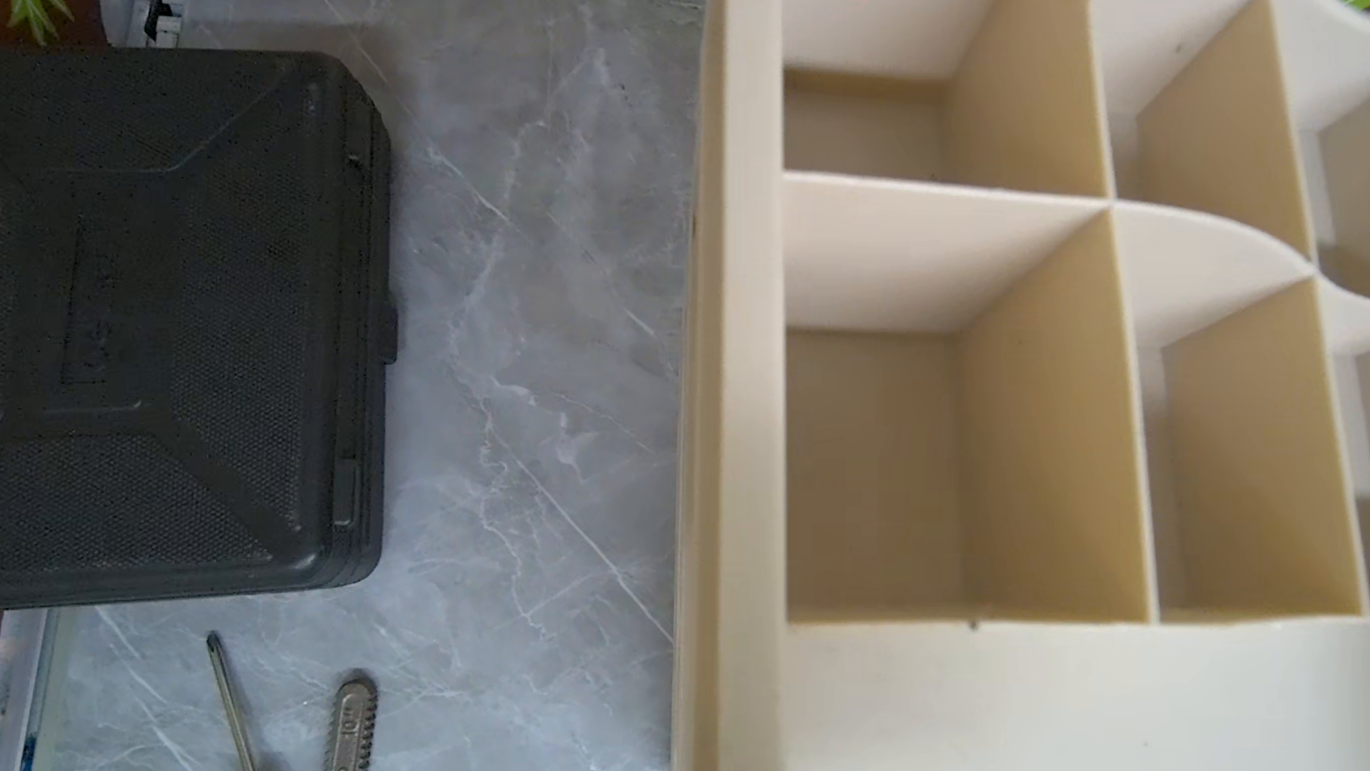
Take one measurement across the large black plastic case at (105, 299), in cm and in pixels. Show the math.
Physical size ≈ 22.7 cm
Edges: (104, 600), (107, 51)
Size in the image = √((107 - 104)² + (600 - 51)²) = 549 px
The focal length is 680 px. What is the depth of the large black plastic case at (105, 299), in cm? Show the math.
Distance = focal length × physical size / size in the image = 680 × 22.7 / 549 = 28.1 cm
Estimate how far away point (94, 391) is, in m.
0.276
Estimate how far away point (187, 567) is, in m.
0.270
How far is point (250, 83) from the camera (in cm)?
30.6
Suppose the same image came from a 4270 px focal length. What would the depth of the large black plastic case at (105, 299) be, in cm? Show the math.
Distance = focal length × physical size / size in the image = 4270 × 22.7 / 549 = 176.6 cm
